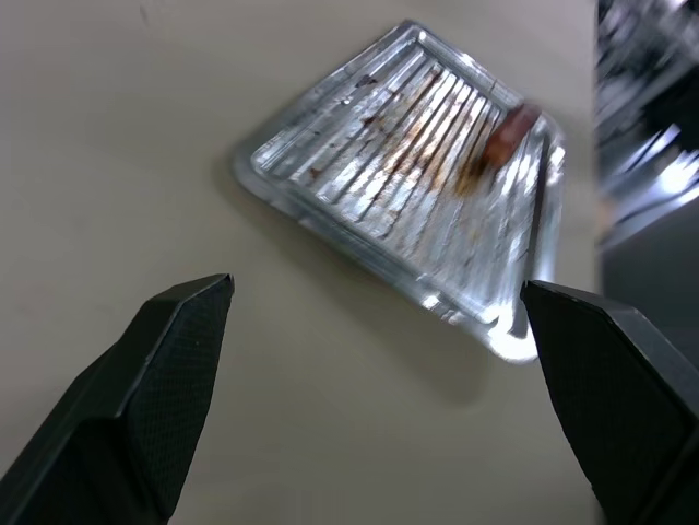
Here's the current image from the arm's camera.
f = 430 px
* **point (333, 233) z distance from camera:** 18 centimetres
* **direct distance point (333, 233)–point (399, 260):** 3 centimetres
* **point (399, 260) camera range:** 19 centimetres
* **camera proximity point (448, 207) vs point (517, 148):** Point (448, 207)
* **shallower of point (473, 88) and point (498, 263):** Point (498, 263)
